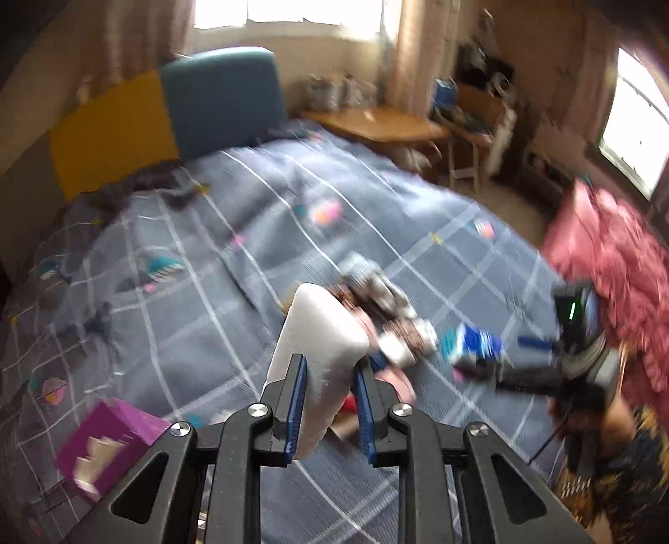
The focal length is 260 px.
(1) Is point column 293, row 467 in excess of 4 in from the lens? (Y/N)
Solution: Y
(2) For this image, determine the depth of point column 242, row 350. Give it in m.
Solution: about 0.312 m
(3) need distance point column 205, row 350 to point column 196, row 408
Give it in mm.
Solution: about 80 mm
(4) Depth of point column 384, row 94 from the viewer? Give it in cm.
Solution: about 108.0 cm
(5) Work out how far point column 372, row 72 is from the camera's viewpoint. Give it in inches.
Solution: about 40.2 in
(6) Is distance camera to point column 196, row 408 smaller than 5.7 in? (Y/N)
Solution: N
